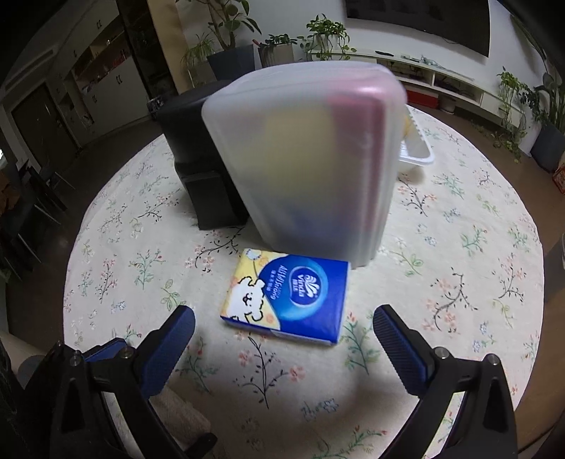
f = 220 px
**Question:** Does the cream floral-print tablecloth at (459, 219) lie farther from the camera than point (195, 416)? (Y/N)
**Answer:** Y

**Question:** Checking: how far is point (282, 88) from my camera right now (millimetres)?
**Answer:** approximately 74 millimetres

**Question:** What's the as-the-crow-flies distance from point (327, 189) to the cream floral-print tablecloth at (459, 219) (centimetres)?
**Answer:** approximately 16.4 centimetres

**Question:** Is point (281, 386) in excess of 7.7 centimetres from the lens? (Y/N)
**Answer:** Y

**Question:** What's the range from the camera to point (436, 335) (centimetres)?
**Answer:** approximately 11.5 centimetres

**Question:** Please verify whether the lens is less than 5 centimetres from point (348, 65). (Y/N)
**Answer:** N

